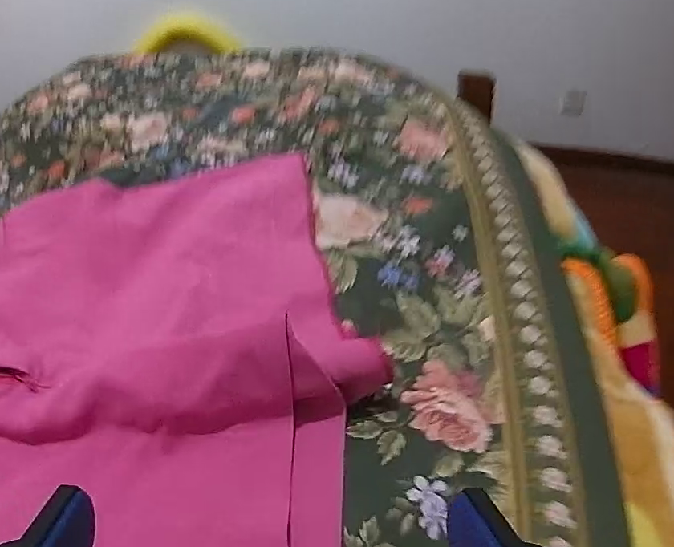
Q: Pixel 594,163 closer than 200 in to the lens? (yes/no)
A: yes
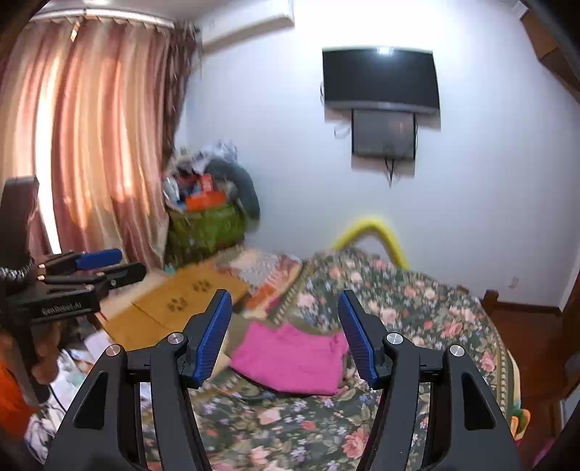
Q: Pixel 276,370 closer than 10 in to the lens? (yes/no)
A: no
